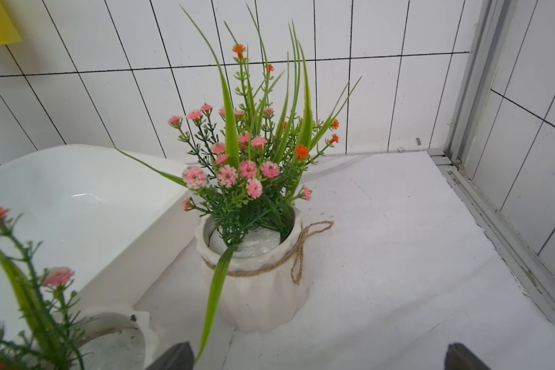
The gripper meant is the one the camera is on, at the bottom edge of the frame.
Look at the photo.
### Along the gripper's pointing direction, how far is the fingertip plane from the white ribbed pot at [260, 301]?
3 inches

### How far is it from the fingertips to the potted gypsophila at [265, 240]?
5 inches

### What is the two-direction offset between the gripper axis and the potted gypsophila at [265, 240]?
2 inches left / 1 inch down

